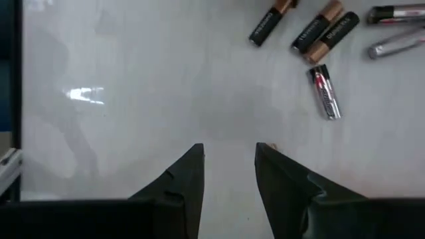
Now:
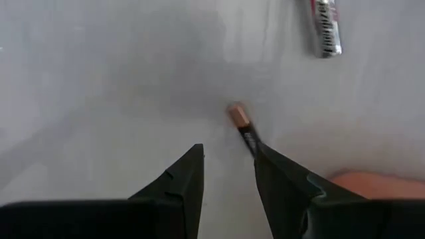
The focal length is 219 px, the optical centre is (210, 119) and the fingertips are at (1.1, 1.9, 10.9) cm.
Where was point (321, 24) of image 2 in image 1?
[324, 100]
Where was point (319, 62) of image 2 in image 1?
[328, 122]
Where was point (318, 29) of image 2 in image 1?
[323, 103]
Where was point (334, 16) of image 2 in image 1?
[332, 96]
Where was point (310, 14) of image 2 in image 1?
[318, 94]
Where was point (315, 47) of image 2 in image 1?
[323, 113]
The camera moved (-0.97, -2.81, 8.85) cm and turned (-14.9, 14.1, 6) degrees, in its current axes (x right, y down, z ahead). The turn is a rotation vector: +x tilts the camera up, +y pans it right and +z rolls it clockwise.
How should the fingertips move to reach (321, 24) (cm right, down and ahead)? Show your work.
In image 1: (324, 100)
Lens distortion: small
Corrected for the turn = (324, 100) rotated by (14.9, -14.1, -6) degrees = (261, 35)
Shift in x = 261 - 321 = -60 px
Pixels from centre = 261 - 210 = 51 px
Depth = (focal length * move right - pixels from centre * move ahead) / shift = (219 * (-0.97) - 51 * 8.85) / (-60) = (-212.43 - 451.35) / (-60) = -663.78 / (-60) = 11.1 cm
Right of the camera = (x - centre x) * depth / focal length = (321 - 210) * 11.1 / 219 = 5.6 cm
Down from the camera = (y - centre y) * depth / focal length = (24 - 119) * 11.1 / 219 = -4.8 cm
From the fingertips = (right, down, depth) - fingertips = (5.6, -4.8, 11.1) - (1.1, 1.9, 10.9) = (4.5, -6.7, 0.2) cm
Between the fingers? no
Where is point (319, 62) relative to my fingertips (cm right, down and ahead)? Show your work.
In image 1: (328, 122)
Lens distortion: small
Corrected for the turn = (328, 122) rotated by (14.9, -14.1, -6) degrees = (265, 57)
Shift in x = 265 - 319 = -54 px
Pixels from centre = 265 - 210 = 55 px
Depth = (focal length * move right - pixels from centre * move ahead) / shift = (219 * (-0.97) - 55 * 8.85) / (-54) = (-212.43 - 486.75) / (-54) = -699.18 / (-54) = 12.9 cm
Right of the camera = (x - centre x) * depth / focal length = (319 - 210) * 12.9 / 219 = 6.4 cm
Down from the camera = (y - centre y) * depth / focal length = (62 - 119) * 12.9 / 219 = -3.4 cm
From the fingertips = (right, down, depth) - fingertips = (6.4, -3.4, 12.9) - (1.1, 1.9, 10.9) = (5.3, -5.3, 2.0) cm
Between the fingers? no
